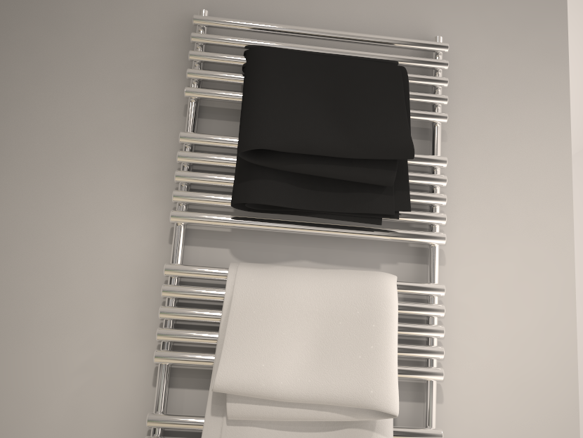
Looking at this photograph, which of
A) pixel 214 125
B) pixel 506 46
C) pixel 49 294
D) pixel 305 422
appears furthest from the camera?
pixel 506 46

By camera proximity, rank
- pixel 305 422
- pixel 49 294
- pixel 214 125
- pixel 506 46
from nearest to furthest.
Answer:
pixel 305 422
pixel 49 294
pixel 214 125
pixel 506 46

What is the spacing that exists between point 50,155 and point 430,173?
67 centimetres

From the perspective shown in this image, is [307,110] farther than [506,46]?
No

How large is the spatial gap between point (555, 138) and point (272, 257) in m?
0.59

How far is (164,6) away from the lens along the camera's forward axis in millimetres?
1155

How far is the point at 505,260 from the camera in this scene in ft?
3.67

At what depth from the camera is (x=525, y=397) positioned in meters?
1.07

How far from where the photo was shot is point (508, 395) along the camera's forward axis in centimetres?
107

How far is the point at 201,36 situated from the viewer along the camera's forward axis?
110cm

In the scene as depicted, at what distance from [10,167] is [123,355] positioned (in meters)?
0.38

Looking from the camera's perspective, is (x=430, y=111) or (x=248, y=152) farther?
(x=430, y=111)

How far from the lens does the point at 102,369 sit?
1.03 meters

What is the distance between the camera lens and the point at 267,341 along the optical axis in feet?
3.15

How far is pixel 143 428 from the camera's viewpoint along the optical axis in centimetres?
102

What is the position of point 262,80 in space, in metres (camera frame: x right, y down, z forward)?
(-0.05, -0.22, 1.01)

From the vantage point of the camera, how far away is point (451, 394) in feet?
3.49

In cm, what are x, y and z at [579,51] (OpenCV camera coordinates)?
(116, -67, 245)

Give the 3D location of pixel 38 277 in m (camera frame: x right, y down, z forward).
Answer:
(-0.42, 0.10, 1.05)

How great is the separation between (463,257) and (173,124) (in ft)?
1.87

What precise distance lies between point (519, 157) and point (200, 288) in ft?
2.08

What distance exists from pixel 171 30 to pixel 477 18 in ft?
1.94

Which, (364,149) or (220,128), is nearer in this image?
(364,149)
